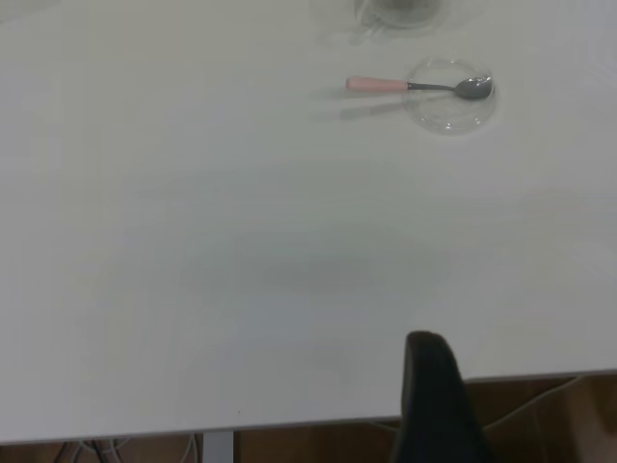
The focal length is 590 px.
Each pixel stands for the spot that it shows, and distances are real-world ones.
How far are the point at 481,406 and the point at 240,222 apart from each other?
0.847 m

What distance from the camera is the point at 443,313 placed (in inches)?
18.82

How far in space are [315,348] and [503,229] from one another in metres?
0.192

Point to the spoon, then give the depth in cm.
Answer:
(415,86), 56.0 cm

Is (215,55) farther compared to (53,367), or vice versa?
(215,55)

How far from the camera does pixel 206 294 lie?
0.490 metres

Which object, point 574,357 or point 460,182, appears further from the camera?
point 460,182

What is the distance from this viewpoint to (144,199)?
0.530 m

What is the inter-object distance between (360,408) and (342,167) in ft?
0.705

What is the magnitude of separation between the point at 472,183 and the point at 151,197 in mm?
288

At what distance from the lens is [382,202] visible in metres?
0.523

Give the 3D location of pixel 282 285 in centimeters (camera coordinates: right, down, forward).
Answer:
(-2.7, 3.9, 49.2)

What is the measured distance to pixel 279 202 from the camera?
0.526 m

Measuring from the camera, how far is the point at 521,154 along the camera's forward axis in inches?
21.28

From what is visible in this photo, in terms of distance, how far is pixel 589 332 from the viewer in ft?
1.541

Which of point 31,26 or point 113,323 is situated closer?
point 113,323

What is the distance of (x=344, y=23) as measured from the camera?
24.21 inches

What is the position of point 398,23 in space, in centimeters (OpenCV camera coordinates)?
(8.6, -22.1, 61.1)
